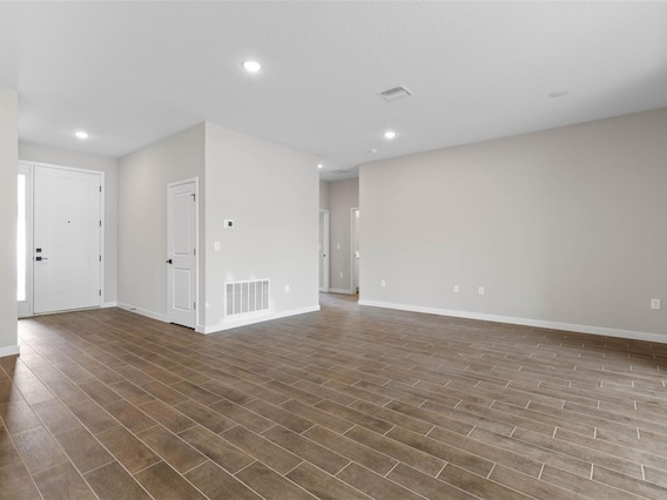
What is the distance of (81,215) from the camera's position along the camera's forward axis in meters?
6.39

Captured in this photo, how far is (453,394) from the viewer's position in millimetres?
2733

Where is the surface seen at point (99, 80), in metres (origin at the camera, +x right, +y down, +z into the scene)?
(-2.41, -1.75, 3.56)

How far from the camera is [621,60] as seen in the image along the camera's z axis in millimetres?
3168

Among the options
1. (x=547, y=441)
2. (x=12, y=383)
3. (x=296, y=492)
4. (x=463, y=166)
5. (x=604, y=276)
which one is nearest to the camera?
(x=296, y=492)

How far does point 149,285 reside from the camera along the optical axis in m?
5.84

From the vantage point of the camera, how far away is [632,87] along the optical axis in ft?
12.1

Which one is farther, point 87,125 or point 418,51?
point 87,125

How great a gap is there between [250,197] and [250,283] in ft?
4.33

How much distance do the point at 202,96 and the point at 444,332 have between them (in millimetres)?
4265

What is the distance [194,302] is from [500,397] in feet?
13.0

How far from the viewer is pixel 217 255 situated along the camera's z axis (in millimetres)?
4855

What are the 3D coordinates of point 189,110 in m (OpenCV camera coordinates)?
(-1.81, -1.76, 4.35)

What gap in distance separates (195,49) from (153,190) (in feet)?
11.3

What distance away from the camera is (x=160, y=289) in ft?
18.3

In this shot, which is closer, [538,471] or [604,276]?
[538,471]

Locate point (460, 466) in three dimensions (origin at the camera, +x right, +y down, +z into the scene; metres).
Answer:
(0.68, 1.16, 1.84)

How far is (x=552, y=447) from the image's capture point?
2.02 metres

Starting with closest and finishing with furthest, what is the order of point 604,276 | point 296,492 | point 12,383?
point 296,492, point 12,383, point 604,276

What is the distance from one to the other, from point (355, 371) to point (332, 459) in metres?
1.36

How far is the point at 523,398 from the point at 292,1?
340 centimetres

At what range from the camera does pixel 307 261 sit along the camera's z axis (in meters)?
6.35

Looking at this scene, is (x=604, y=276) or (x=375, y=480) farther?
(x=604, y=276)
